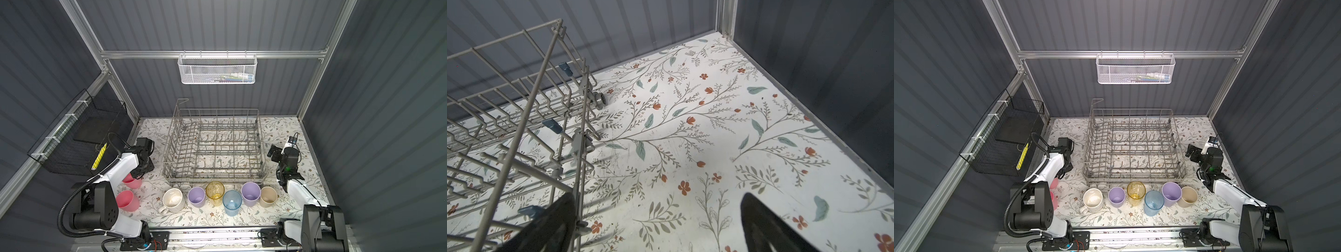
Input: Could you work out how far sideways the hand needs to shift to line up with the rack located at (584, 82) in centimetres? Count right as positive.
Output: -12.1
